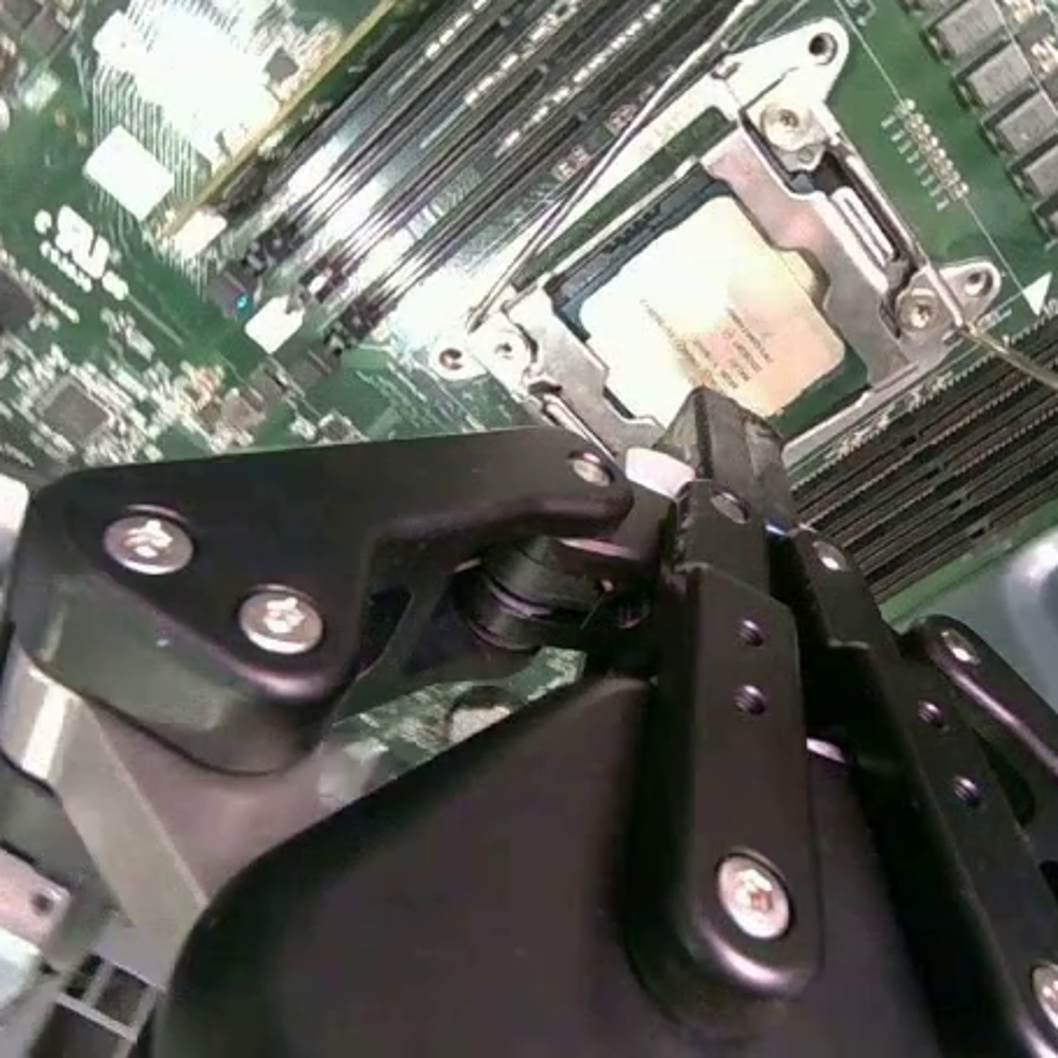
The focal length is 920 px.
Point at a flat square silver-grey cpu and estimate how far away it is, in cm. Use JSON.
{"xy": [717, 312], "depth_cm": 18.5}
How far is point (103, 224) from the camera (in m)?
0.18
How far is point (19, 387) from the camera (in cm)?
20.2
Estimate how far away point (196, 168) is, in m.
0.18
